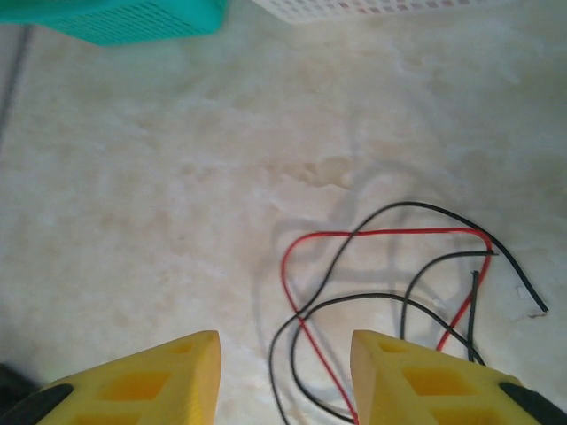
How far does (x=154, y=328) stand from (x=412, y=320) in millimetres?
237

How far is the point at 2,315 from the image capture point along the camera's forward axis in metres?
0.44

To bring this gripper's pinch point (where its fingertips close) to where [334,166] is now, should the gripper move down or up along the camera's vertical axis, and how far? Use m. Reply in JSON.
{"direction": "up", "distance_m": 0.076}

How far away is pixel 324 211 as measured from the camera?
0.928ft

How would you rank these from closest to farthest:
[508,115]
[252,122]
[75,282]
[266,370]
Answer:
[508,115], [266,370], [252,122], [75,282]

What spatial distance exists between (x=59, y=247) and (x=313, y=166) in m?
0.33

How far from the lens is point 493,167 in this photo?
0.776 ft

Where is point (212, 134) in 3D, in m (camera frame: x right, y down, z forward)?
(-0.071, -0.081, 0.344)

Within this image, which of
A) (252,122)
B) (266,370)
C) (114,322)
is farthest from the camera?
(114,322)

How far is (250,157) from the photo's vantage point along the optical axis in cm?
32.1

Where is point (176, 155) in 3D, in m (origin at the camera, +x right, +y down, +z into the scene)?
(-0.110, -0.063, 0.359)

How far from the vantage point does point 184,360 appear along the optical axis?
0.07m

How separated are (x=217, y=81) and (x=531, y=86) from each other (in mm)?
267

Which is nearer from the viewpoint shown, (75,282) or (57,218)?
(75,282)

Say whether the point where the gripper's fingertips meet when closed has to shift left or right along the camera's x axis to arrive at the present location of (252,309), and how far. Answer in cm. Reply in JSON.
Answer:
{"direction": "left", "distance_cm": 2.7}

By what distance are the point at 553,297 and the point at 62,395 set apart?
0.26m

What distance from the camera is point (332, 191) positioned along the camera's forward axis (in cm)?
28.2

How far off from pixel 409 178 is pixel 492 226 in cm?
6.4

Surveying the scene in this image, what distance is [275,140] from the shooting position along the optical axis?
31.2 cm

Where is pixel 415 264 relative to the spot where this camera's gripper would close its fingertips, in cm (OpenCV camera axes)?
(9.4, -0.1, 15.4)

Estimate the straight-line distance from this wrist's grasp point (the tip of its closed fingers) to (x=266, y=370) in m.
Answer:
0.21

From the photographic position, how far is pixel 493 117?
0.793 feet

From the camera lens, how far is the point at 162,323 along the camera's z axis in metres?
0.33

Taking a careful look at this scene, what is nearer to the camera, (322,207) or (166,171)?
(322,207)

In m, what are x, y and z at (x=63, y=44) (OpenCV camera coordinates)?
(-0.307, -0.239, 0.481)

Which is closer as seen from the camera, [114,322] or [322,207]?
[322,207]

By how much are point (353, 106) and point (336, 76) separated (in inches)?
1.32
